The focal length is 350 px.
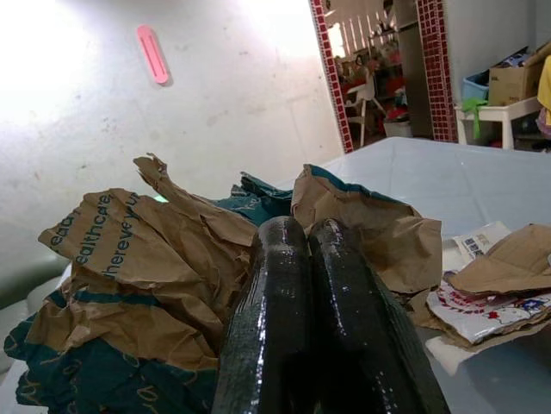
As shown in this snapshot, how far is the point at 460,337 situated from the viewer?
0.23 metres

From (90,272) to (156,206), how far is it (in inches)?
1.04

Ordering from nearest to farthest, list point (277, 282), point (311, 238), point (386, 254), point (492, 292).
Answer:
point (277, 282) → point (311, 238) → point (386, 254) → point (492, 292)

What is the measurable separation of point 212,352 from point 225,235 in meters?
0.03

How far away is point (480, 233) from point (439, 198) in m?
0.13

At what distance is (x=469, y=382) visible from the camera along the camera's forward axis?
20.6cm

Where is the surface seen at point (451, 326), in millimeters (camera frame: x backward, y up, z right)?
(-239, -83, 120)

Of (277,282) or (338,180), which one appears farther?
(338,180)

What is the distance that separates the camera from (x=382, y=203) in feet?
0.44

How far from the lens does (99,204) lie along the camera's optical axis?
10.5 cm

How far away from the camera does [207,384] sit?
0.09 m

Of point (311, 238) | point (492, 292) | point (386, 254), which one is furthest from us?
point (492, 292)

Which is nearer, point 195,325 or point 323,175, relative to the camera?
point 195,325

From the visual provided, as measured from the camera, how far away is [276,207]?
0.15 meters

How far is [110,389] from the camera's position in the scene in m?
0.08

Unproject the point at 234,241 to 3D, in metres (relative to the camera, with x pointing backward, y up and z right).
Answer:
(-0.105, -0.011, -0.013)

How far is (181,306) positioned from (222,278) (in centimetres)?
1.5

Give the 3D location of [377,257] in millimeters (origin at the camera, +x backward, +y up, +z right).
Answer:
(-122, -18, 35)

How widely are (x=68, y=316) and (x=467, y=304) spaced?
25.7 cm

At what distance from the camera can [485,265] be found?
11.47 inches

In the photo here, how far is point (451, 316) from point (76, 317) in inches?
9.58

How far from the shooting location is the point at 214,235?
10.7 cm
